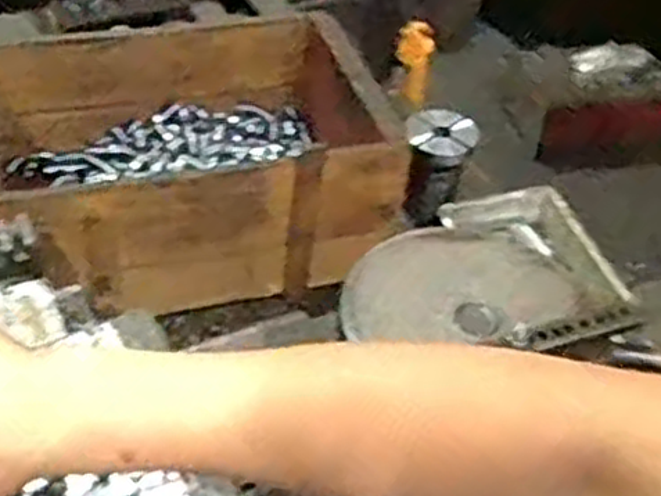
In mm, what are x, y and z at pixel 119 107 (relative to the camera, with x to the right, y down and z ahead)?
(-213, -142, 932)

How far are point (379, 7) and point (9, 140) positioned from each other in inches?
81.95

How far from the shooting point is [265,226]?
77.1cm

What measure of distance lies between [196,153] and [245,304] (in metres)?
0.168

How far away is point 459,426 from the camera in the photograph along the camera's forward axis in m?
0.343

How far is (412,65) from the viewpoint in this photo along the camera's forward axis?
1117mm

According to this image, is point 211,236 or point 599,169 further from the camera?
point 599,169

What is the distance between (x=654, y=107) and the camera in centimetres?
239.0

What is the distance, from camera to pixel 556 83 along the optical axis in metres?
2.413

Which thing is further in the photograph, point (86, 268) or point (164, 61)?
point (164, 61)

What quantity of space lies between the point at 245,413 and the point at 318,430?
0.092ft

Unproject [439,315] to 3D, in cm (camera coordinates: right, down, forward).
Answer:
(7.7, 4.8, 66.0)

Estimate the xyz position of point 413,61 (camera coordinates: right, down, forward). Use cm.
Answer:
(10.0, -22.4, 111.6)

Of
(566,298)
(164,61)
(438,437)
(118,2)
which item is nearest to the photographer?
(438,437)

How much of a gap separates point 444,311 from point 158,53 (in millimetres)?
422

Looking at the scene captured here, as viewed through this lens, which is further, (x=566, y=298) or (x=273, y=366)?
(x=566, y=298)

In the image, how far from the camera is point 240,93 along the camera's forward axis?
0.954m

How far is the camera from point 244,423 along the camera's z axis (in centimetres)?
35.2

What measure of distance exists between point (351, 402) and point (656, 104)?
7.337ft

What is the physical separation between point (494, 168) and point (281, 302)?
5.977 feet

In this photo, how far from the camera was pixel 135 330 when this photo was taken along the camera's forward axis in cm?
63.6

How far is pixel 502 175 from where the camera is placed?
2558 millimetres

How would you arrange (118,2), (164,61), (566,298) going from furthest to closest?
1. (118,2)
2. (164,61)
3. (566,298)
